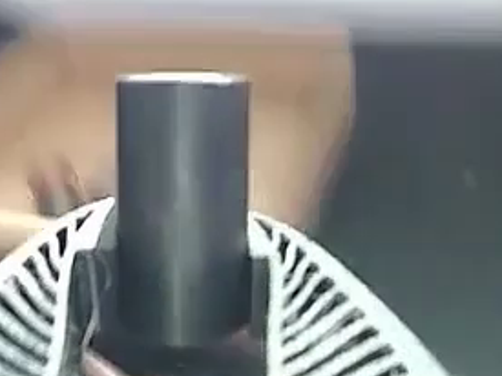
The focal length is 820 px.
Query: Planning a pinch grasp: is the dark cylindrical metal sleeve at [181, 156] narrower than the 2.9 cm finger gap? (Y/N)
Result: Y
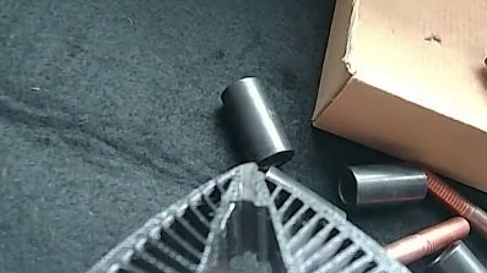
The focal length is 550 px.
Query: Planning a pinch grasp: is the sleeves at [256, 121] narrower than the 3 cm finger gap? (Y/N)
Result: Y
